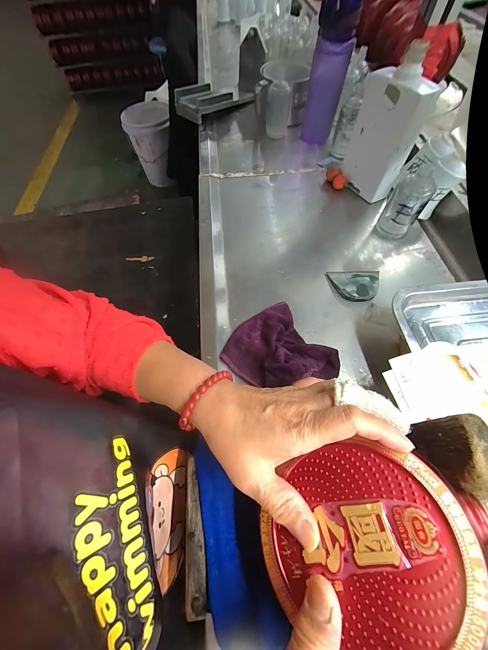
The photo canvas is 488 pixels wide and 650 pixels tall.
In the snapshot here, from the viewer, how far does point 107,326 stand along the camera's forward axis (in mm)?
267

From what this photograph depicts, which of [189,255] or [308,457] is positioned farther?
[189,255]

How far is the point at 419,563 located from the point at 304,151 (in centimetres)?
75.0

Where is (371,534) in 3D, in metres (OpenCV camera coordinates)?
(0.081, 0.133, 0.156)

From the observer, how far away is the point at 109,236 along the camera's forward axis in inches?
32.55

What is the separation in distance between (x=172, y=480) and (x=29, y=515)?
5.96 inches

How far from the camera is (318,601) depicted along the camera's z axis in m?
0.138

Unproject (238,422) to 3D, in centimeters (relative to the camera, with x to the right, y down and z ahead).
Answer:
(-0.4, 7.3, 18.4)

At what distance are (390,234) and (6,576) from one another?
59.6cm

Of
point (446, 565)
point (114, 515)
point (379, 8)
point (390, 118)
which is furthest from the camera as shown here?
point (379, 8)

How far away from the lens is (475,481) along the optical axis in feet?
0.556

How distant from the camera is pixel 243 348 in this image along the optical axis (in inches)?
13.43

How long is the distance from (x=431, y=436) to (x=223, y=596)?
21.0cm

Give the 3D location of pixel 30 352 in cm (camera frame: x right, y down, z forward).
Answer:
(-16.7, 2.1, 19.2)

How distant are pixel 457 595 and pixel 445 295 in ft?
0.966

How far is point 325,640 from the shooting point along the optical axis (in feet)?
0.427

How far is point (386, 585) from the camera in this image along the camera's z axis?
5.72 inches

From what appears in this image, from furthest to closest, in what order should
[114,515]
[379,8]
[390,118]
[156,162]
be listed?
[156,162]
[379,8]
[390,118]
[114,515]

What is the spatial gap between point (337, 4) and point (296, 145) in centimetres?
22.2

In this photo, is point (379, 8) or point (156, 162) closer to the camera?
point (379, 8)

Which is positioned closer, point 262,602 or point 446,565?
point 446,565

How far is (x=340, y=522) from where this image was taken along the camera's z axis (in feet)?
0.539

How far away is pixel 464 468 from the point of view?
0.174 metres
